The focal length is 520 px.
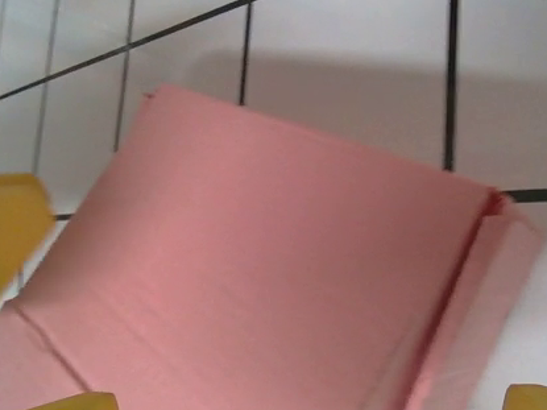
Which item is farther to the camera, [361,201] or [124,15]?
[124,15]

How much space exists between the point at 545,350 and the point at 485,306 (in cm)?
2.9

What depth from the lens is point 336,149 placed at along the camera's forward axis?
5.88 inches

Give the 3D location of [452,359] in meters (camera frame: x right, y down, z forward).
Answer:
(0.045, 0.038, 0.126)

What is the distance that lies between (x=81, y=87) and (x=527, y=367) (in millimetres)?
306

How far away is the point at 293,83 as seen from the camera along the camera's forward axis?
221 millimetres

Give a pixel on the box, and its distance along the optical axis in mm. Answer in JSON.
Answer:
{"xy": [272, 324], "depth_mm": 139}

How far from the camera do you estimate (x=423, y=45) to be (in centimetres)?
18.3

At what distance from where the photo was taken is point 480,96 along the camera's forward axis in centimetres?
16.6

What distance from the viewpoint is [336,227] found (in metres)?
0.140

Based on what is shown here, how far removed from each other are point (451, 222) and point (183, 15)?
0.209m

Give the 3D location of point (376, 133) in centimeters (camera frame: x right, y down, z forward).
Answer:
(3.8, -2.6, 19.0)

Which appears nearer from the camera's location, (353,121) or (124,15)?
(353,121)

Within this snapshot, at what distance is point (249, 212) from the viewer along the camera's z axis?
0.158 metres

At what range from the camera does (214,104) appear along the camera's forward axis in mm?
186

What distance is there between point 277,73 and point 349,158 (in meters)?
0.097

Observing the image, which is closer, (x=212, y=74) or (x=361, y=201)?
(x=361, y=201)

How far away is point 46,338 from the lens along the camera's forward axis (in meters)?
0.183
